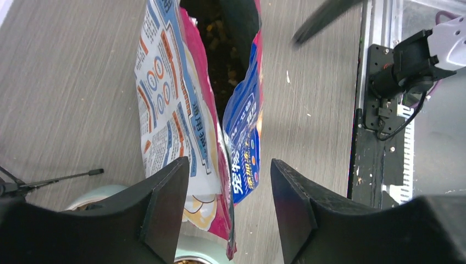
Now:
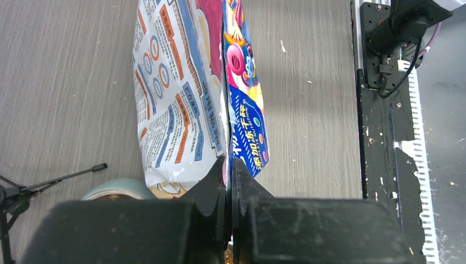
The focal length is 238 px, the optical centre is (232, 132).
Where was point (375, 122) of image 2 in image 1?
[367, 163]
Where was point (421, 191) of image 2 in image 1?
hidden
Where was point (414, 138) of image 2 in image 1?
[403, 183]
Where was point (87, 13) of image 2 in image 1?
[106, 21]
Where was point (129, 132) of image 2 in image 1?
[128, 142]
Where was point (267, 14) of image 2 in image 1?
[278, 43]
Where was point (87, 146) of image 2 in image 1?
[88, 149]
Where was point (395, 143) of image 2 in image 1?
[383, 186]
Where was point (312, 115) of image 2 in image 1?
[307, 148]
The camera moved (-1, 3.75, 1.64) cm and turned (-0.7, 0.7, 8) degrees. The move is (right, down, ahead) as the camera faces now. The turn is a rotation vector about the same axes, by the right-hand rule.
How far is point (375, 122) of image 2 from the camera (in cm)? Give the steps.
In image 1: (367, 163)
Lens distortion: small
Without the rotation = (367, 163) rotated by (0.7, -0.7, -8) degrees = (366, 141)
Shift in y = 141 - 122 = 19 px
Pixels from centre = 141 - 132 = 9 px
Depth = (focal length * move down - pixels from centre * move ahead) / shift = (238 * 3.75 - 9 * 1.64) / 19 = (892.5 - 14.76) / 19 = 877.74 / 19 = 46.2 cm
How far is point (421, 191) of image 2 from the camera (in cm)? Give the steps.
In image 1: hidden, so can't triangulate
Depth: about 43.8 cm
